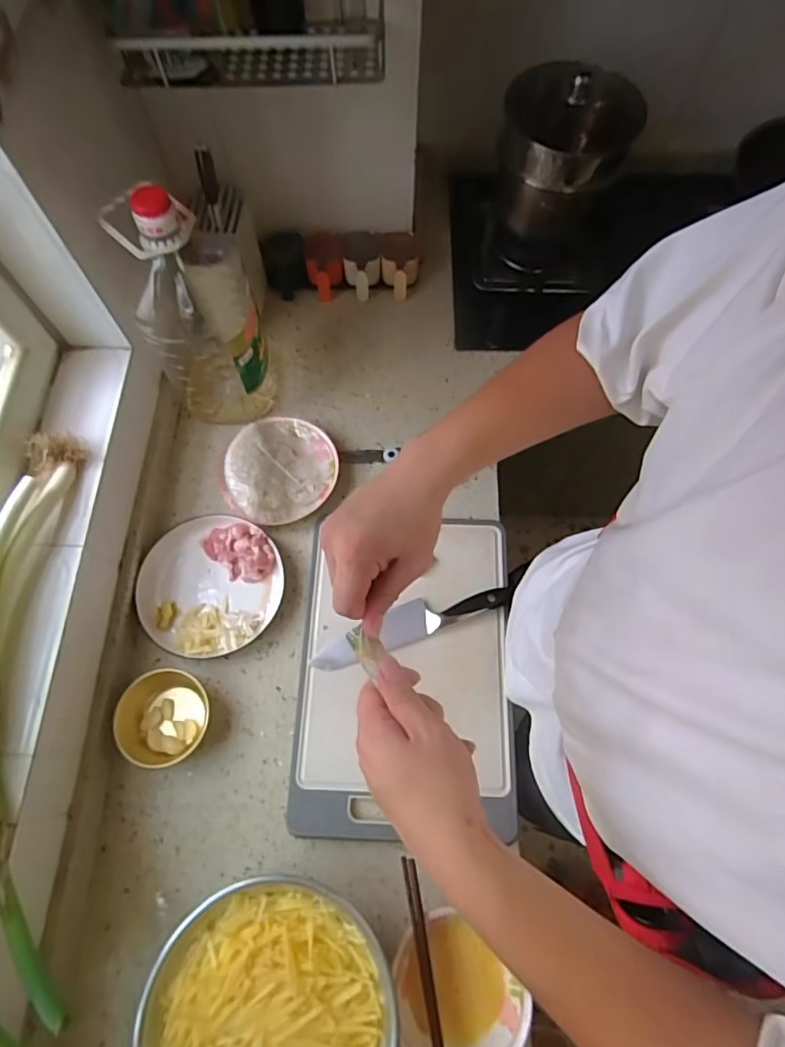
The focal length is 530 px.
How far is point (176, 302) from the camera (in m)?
0.671
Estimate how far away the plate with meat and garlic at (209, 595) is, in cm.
75.8
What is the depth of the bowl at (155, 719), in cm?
69.4
